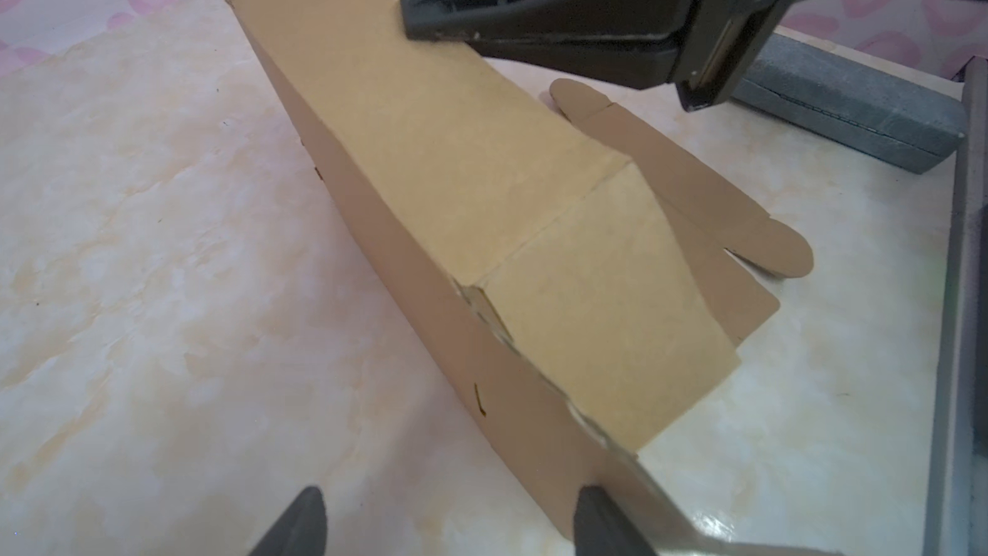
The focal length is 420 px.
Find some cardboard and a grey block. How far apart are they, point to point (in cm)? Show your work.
Cardboard: at (718, 219), depth ≈ 29.5 cm
Grey block: at (860, 106), depth ≈ 32.2 cm
Offset across the image ≈ 15.1 cm
Depth offset = 32.2 - 29.5 = 2.7 cm
Total distance = √(offset across the image² + depth offset²) = √(15.1² + 2.7²) = 15.3 cm
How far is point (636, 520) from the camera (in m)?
0.085
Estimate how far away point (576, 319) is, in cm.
9.9
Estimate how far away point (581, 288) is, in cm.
9.7
